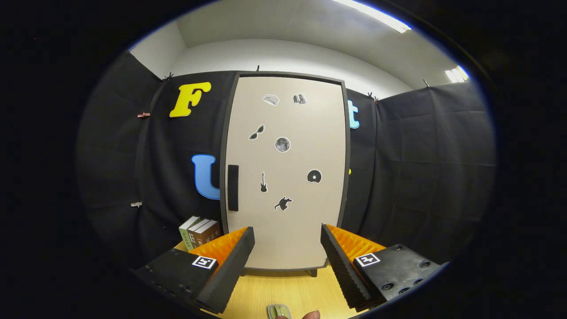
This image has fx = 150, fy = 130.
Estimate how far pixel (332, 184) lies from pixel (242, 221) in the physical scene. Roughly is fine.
11 inches
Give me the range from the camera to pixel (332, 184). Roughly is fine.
16 inches
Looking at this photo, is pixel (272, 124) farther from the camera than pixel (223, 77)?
no
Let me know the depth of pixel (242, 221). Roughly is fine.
15 inches
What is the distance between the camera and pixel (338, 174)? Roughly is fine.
16 inches
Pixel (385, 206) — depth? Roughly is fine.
37 inches
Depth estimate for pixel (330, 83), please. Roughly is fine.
15 inches
